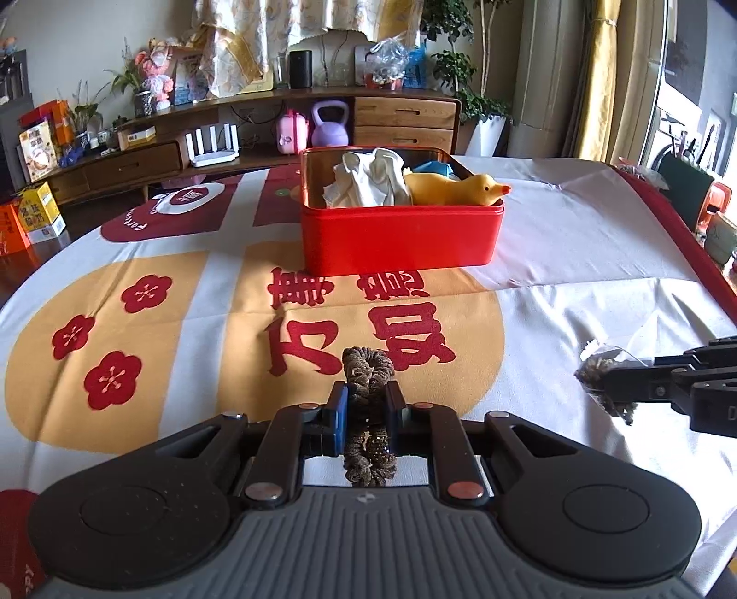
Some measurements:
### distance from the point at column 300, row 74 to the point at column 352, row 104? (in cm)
They're about 35.4 cm apart.

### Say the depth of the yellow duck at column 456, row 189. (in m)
Its depth is about 0.279 m.

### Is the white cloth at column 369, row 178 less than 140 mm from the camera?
no

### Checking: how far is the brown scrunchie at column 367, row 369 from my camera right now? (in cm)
About 15.1 cm from the camera.

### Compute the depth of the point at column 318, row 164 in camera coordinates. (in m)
Maybe 0.390 m.

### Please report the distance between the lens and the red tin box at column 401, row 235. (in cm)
I'd estimate 27.4 cm.

